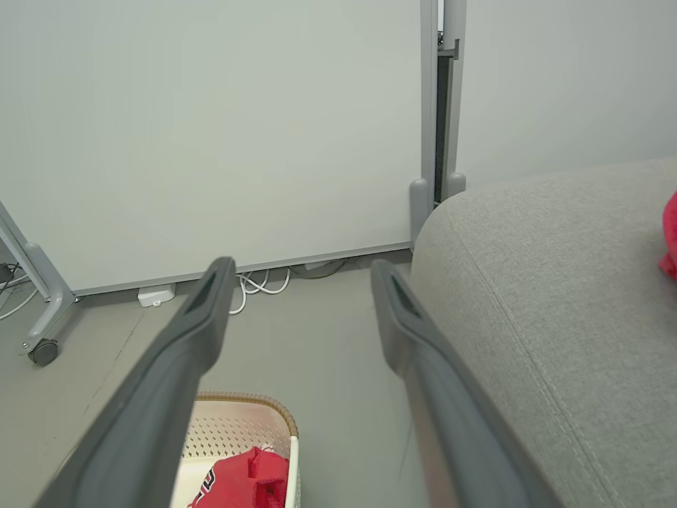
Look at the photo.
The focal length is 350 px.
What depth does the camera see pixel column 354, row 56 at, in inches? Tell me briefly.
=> About 24.5 inches from the camera.
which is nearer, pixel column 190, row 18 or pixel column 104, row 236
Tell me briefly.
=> Looks like pixel column 190, row 18.
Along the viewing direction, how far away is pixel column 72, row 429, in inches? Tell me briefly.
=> Approximately 24.1 inches.
